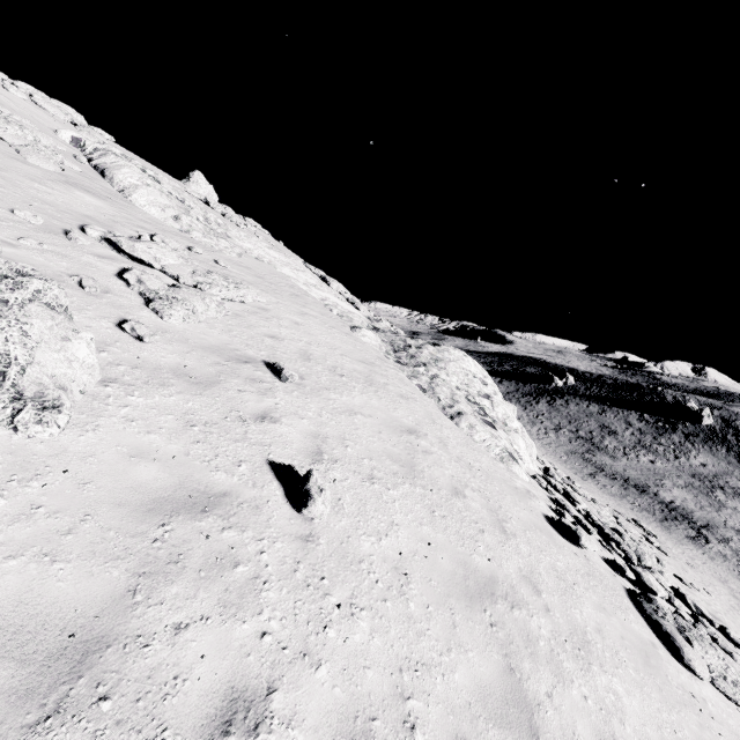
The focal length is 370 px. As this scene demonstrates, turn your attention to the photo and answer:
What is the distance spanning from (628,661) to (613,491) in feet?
124

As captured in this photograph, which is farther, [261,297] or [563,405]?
[563,405]

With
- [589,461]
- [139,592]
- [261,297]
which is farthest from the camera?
[589,461]

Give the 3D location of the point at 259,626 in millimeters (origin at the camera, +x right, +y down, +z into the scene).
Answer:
(-1002, 2324, 3357)

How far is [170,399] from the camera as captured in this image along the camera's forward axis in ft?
18.1

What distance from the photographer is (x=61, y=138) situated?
16703 millimetres

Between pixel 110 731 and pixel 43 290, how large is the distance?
510cm

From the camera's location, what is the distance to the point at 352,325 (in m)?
16.9

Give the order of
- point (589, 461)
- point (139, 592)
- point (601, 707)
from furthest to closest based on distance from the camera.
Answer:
1. point (589, 461)
2. point (601, 707)
3. point (139, 592)

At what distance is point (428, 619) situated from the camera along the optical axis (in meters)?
4.43

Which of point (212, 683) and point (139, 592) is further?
point (139, 592)

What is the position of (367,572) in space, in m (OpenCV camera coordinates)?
(-0.04, 2.51, 4.57)

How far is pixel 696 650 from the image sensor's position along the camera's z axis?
757 cm

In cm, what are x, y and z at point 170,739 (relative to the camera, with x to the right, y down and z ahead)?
(-131, 243, 244)

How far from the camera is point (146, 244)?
9734mm

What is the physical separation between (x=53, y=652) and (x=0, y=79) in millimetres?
29993

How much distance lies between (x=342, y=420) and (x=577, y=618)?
214 inches

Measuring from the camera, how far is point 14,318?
442 centimetres

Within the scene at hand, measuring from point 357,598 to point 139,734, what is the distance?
225 centimetres

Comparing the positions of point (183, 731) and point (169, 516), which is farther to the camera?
point (169, 516)

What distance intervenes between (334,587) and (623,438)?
65.1 m

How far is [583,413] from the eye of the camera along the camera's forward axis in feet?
208

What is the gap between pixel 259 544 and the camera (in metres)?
4.13
